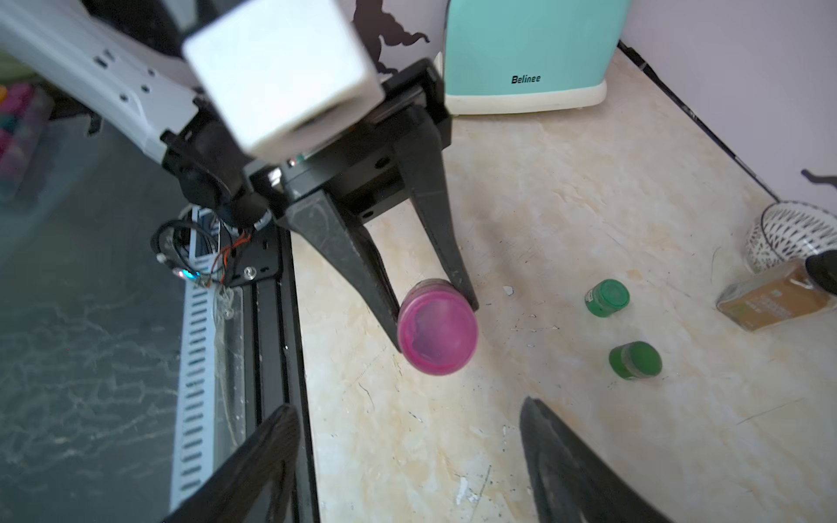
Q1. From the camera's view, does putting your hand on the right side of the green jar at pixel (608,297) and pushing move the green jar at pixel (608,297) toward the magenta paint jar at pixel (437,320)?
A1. yes

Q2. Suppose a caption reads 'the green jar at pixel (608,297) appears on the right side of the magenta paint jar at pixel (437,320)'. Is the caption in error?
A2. no

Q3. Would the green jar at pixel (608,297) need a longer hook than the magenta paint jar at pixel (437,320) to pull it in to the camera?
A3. yes

